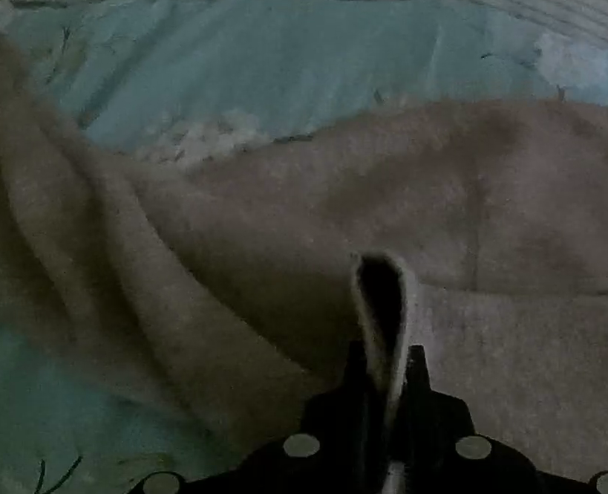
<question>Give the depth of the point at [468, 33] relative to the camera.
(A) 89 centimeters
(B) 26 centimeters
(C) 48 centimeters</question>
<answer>B</answer>
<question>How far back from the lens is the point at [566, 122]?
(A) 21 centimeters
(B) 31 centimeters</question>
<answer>A</answer>
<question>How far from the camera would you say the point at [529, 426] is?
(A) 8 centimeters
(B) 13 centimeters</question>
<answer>B</answer>
